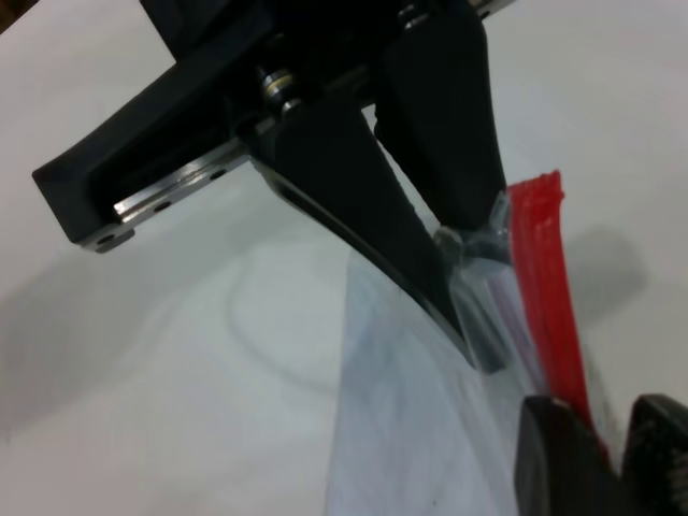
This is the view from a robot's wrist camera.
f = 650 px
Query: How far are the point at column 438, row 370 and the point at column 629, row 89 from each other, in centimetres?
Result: 19.4
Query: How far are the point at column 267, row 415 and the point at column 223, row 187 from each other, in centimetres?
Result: 17.0
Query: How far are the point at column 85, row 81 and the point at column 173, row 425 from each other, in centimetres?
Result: 33.7
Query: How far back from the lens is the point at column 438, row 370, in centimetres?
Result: 33.4
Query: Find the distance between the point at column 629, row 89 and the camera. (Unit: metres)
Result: 0.372
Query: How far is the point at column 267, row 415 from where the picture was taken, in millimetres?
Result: 367
